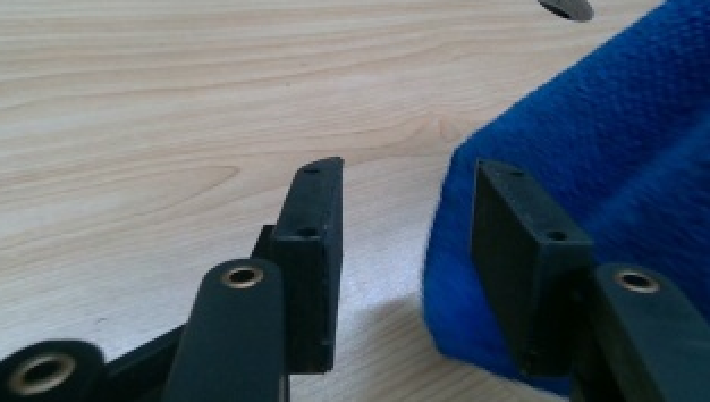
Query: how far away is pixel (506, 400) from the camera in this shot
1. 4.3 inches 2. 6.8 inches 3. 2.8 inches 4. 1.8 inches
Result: 2.
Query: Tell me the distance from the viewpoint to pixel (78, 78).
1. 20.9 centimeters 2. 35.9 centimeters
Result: 1.
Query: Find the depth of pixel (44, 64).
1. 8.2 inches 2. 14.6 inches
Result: 1.
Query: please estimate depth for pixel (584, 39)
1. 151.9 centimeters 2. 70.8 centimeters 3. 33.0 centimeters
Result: 3.
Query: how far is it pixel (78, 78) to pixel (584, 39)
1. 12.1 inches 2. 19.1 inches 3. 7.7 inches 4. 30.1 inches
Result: 1.
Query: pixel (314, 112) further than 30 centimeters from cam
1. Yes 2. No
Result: 2.
